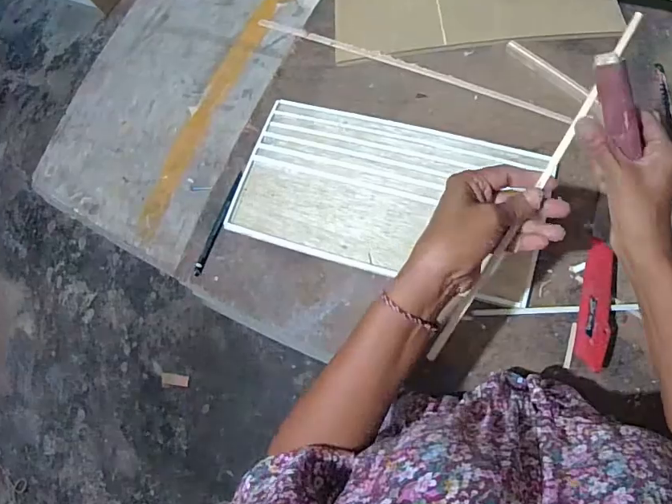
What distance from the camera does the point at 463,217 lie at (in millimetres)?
320

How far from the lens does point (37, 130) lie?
2225 mm

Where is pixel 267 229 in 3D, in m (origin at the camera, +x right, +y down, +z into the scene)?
(-0.077, -0.024, 0.547)

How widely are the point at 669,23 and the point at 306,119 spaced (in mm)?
507

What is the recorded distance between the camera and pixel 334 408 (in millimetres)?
345

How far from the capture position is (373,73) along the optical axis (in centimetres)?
56.7

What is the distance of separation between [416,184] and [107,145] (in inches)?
20.89

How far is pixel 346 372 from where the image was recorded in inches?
13.45

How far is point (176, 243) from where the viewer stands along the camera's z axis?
64.7cm

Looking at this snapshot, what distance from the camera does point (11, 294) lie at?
78.44 inches

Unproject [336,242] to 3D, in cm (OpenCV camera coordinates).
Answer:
(0.0, -1.0, 52.4)

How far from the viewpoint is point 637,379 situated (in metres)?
0.412

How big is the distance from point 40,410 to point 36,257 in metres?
0.662

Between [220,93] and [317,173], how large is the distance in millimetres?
257

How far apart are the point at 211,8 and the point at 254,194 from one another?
0.415 m

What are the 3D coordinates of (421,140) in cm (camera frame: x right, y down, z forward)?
(9.4, -12.3, 53.1)

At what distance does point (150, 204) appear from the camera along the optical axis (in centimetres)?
68.2
